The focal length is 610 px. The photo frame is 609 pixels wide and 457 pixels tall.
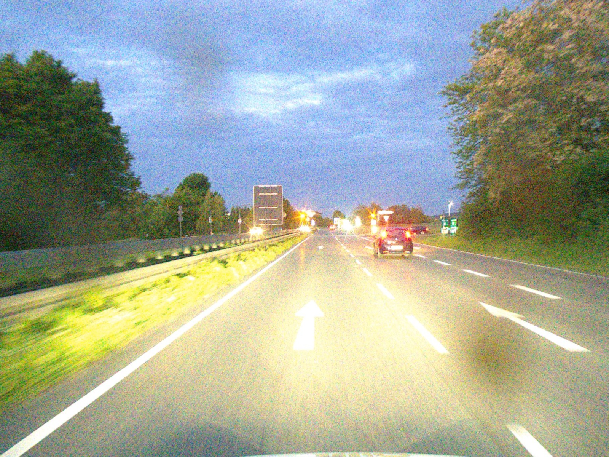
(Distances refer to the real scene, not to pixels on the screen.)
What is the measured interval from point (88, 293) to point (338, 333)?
3.54m

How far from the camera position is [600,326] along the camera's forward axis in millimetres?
9494

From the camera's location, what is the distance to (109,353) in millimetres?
7367

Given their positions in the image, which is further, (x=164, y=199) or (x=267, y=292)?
(x=164, y=199)

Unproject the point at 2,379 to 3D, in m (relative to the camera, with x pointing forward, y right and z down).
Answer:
(5.25, -2.52, 1.21)

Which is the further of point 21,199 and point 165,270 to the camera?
point 21,199

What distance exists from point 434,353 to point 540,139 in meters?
34.6

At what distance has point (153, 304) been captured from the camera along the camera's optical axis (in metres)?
9.83

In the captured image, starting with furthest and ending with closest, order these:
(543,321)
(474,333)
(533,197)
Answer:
(533,197), (543,321), (474,333)

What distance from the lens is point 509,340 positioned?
27.5ft

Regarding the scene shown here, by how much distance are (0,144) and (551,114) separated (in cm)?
3062

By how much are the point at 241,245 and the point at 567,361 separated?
59.1 feet

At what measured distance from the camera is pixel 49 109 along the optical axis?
37691 millimetres

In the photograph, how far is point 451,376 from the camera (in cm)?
634

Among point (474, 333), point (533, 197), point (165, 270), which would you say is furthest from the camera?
point (533, 197)

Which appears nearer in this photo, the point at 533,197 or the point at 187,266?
the point at 187,266

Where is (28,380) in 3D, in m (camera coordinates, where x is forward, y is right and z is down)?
(5.66, -2.49, 1.31)

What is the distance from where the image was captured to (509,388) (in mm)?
5899

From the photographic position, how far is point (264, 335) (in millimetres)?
8829

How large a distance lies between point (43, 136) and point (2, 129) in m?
2.12

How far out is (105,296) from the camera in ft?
29.7

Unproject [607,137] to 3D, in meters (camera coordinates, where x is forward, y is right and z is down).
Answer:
(32.16, 16.18, -4.62)

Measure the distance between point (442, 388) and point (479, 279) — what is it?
12.8 m
